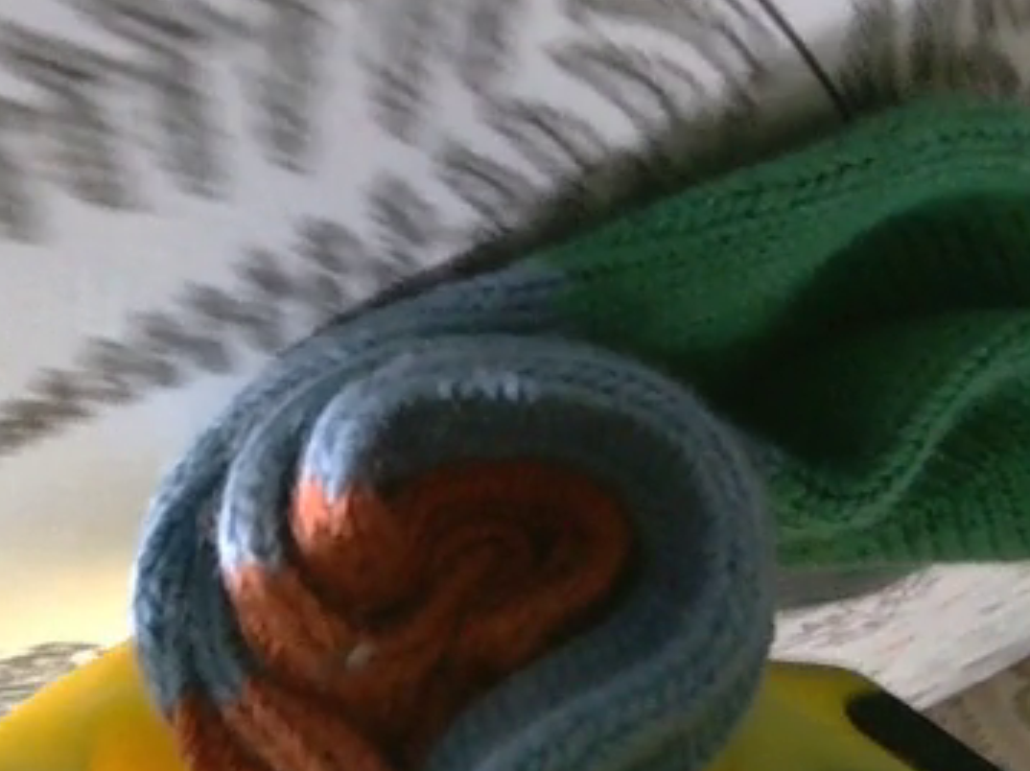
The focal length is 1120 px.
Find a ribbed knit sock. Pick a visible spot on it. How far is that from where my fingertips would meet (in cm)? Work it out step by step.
Where the fingertips would meet: at (411, 656), depth ≈ 9.4 cm
Ribbed knit sock: at (458, 562), depth ≈ 6.4 cm
Ahead = object depth − fingertip depth = 6.4 − 9.4 = -3.0 cm
Right of the fingertips ≈ 0.2 cm
Down from the fingertips ≈ -1.6 cm
Total distance = √(ahead² + right² + down²) = √((-3.0)² + 0.2² + (-1.6)²) = 3.4 cm
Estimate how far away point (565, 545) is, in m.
0.065
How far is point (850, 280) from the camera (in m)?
0.077
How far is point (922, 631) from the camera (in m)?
0.321
